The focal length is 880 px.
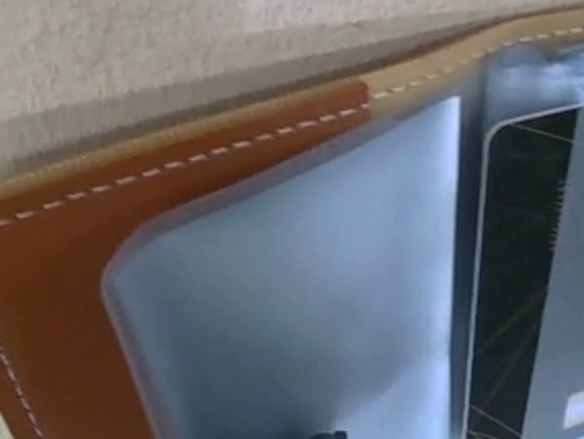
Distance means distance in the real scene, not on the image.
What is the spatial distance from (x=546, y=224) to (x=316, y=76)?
44mm

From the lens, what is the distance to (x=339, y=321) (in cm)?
13.5

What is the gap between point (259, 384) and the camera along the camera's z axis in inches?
5.24

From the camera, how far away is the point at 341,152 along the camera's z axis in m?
0.12

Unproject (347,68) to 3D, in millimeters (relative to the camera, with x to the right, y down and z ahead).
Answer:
(8, -21, 130)

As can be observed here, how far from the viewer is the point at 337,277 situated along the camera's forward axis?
5.15 inches

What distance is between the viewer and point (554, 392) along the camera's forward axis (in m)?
0.17

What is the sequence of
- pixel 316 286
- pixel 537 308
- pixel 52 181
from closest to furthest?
pixel 52 181, pixel 316 286, pixel 537 308

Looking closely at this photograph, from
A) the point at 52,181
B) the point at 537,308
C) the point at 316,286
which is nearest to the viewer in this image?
the point at 52,181

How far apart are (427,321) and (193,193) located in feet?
0.17

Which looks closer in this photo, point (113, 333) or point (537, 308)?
point (113, 333)

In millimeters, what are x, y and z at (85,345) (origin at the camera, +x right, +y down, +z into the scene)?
(-26, 17, 120)

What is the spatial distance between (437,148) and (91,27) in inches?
1.91

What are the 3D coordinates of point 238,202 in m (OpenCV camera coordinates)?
(-0.006, -0.002, 0.116)

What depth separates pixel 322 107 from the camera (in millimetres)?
120

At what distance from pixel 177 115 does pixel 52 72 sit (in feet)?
0.06

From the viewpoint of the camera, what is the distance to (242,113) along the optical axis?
0.391 feet

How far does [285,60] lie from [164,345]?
0.04 metres

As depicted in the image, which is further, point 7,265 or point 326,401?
point 326,401

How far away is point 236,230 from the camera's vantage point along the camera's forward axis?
0.12 m

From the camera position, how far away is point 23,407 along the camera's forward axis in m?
0.12

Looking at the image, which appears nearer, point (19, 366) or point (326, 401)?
point (19, 366)
